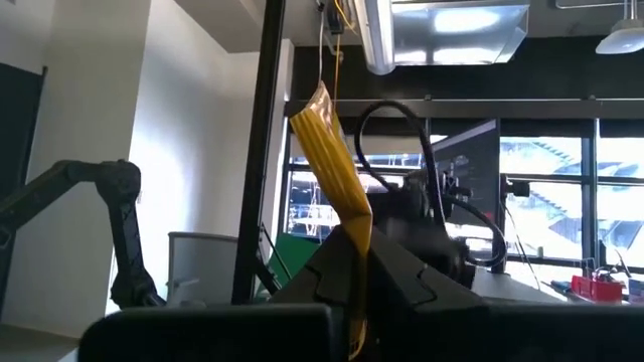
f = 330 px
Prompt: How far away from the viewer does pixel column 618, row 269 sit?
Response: approximately 2.88 metres

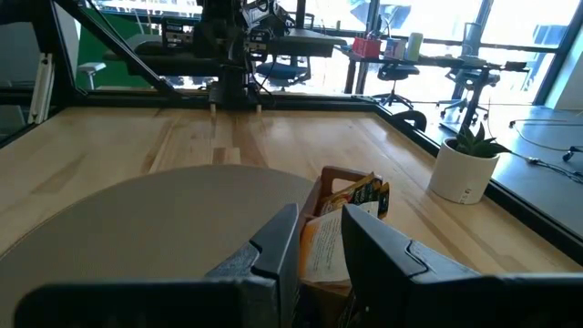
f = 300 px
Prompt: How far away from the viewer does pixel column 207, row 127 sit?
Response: approximately 0.57 metres

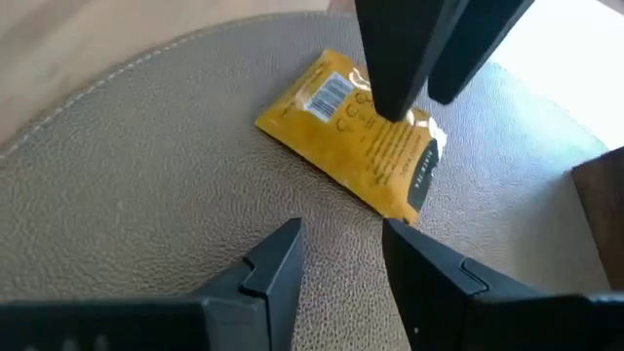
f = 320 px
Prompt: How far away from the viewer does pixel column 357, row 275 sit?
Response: approximately 0.11 metres

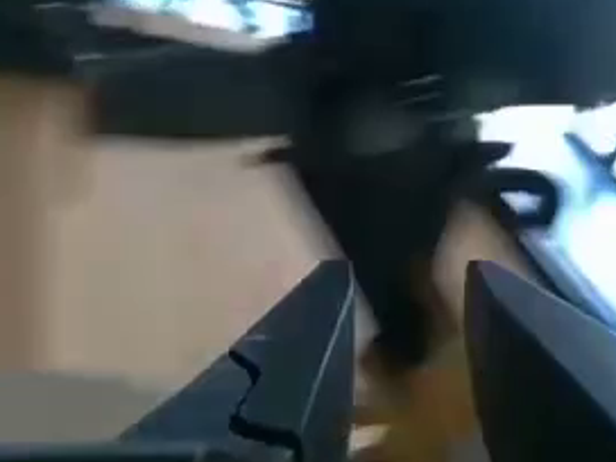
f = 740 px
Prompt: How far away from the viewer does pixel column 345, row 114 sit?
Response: approximately 0.20 metres

